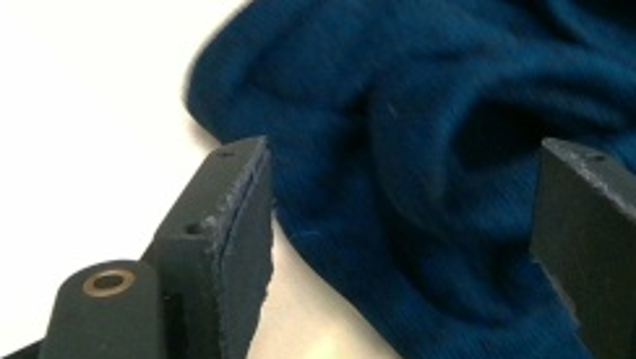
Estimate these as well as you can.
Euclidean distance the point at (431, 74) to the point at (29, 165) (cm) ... 12.8
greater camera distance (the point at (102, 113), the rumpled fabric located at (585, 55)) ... point at (102, 113)
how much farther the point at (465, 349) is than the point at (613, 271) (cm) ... 8.1
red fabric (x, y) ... Not found.
